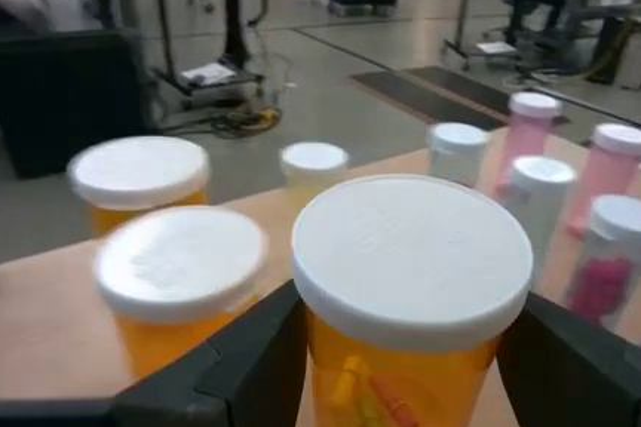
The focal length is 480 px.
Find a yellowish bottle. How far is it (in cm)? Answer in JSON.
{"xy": [137, 175], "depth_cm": 16.6}
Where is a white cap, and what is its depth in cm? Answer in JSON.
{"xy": [414, 258], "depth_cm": 8.2}
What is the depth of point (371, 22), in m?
5.34
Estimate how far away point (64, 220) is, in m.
1.97
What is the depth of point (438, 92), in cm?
355.4
